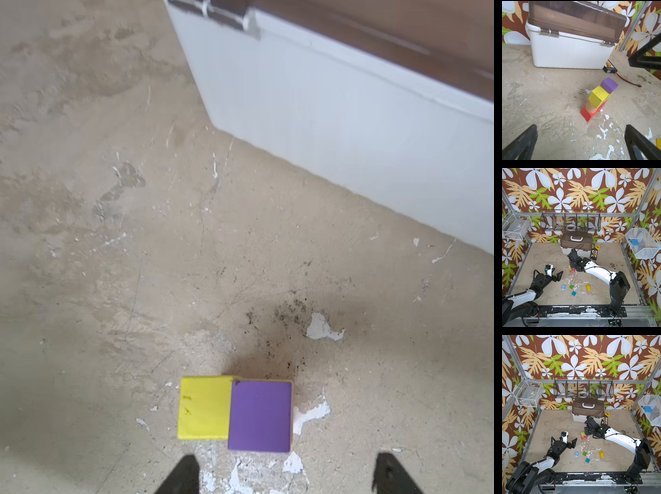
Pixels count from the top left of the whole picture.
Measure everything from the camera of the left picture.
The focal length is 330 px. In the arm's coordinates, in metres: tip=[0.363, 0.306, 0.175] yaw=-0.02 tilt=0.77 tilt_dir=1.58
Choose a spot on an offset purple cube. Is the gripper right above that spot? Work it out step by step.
Offset purple cube: pixel (259, 416)
Where the gripper would land: (286, 444)
Gap right in the image ≈ -0.013 m
Gap up in the image ≈ 0.012 m
Image right, in the arm's axes = (cos(yaw), sin(yaw)) = (cos(-0.02), sin(-0.02)) = (1.000, -0.020)
Image up, in the arm's axes = (-sin(yaw), cos(yaw)) = (0.020, 1.000)
Move = gap right · image right + gap up · image up = -0.013 · (1.000, -0.020) + 0.012 · (0.020, 1.000) = (-0.013, 0.012) m
Target = tip + move = (0.363, 0.306) + (-0.013, 0.012) = (0.350, 0.318) m
Distance to move = √((-0.013)² + 0.012²) = 0.018 m
Lined up (within 0.02 m)? 0.018 < 0.02, so yes
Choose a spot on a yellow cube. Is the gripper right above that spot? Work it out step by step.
Yellow cube: pixel (203, 408)
Where the gripper would land: (286, 444)
Gap right in the image ≈ -0.043 m
Gap up in the image ≈ 0.015 m
Image right, in the arm's axes = (cos(yaw), sin(yaw)) = (cos(-0.02), sin(-0.02)) = (1.000, -0.020)
Image up, in the arm's axes = (-sin(yaw), cos(yaw)) = (0.020, 1.000)
Move = gap right · image right + gap up · image up = -0.043 · (1.000, -0.020) + 0.015 · (0.020, 1.000) = (-0.043, 0.016) m
Target = tip + move = (0.363, 0.306) + (-0.043, 0.016) = (0.320, 0.322) m
Distance to move = √((-0.043)² + 0.016²) = 0.046 m
Lined up (within 0.02 m)? 0.046 ≥ 0.02, so no
